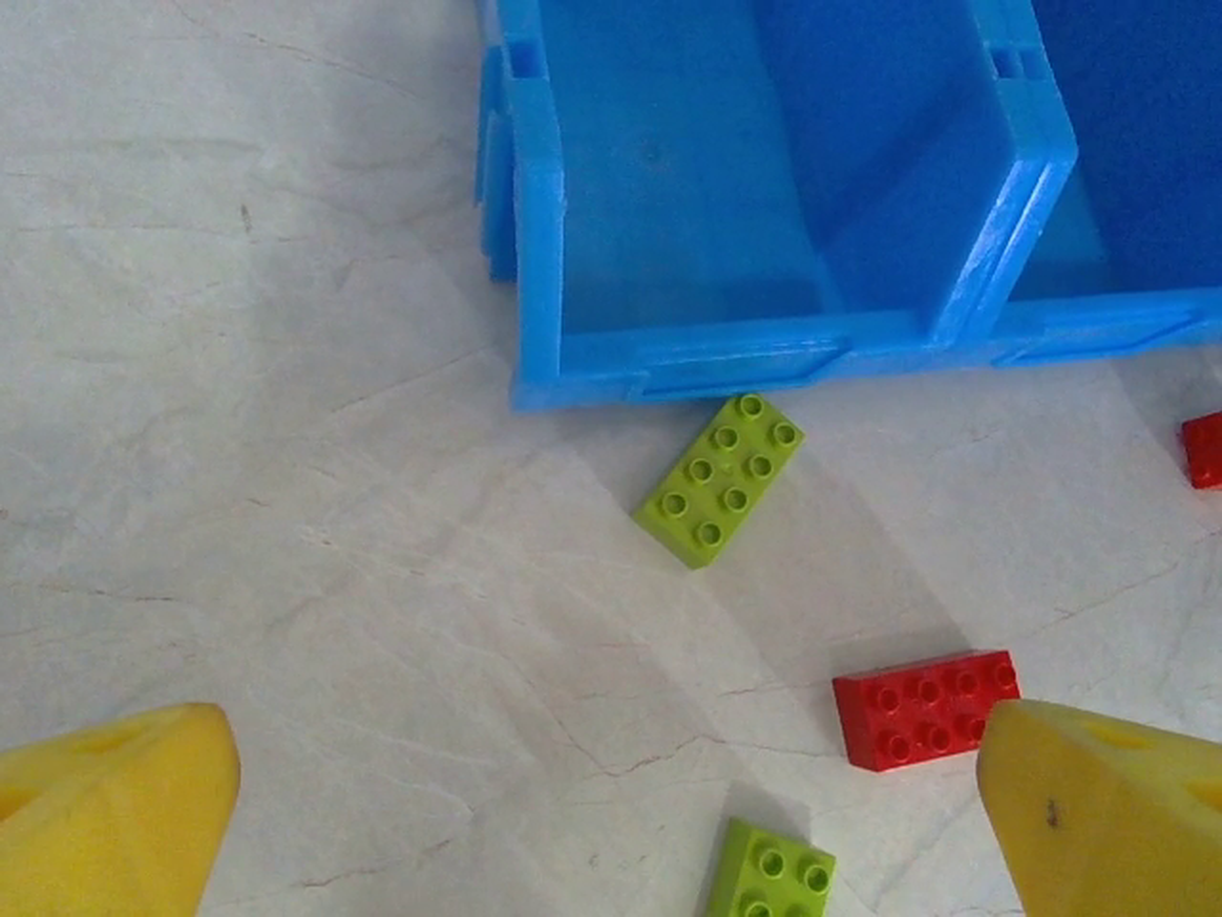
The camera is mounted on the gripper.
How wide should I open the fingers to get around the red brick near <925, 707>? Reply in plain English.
Just about 3.2 cm.
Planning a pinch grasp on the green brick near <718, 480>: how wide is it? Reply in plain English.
It's about 3.1 cm across.
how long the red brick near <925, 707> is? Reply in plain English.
I'd say 6.5 cm.
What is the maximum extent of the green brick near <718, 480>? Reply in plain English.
6.6 cm or so.
